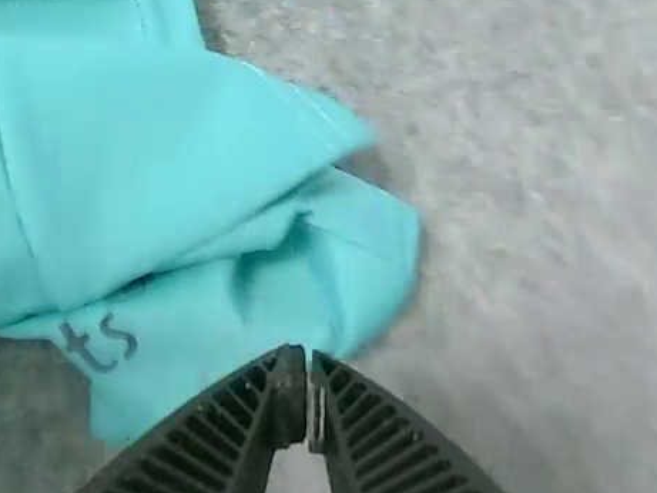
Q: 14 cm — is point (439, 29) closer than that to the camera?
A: No.
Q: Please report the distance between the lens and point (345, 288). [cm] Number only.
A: 18.7
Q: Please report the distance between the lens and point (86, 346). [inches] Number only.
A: 6.9
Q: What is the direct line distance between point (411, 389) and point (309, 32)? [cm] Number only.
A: 13.5
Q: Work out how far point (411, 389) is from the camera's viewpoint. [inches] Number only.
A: 8.3
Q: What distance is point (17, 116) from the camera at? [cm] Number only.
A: 15.5
